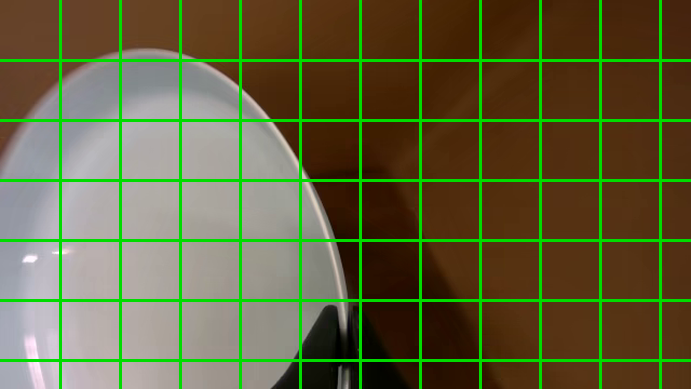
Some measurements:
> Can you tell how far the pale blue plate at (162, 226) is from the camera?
The depth is 16.0 cm.
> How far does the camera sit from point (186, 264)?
About 16.0 cm from the camera.
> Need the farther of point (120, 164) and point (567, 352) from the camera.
My answer is point (567, 352).
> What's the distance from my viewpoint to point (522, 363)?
About 49.8 cm.
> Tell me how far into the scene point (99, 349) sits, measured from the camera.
17.2 cm.
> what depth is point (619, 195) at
The camera is 37.1 cm from point (619, 195).
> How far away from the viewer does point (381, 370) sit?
6.0 cm.
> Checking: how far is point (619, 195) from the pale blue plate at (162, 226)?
Best guess: 43.3 cm.
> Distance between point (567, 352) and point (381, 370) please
That's roughly 50.7 cm.
